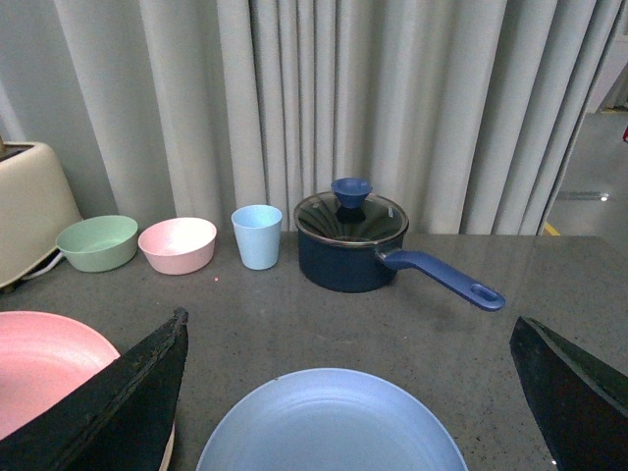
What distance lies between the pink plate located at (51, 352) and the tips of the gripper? 42.4 centimeters
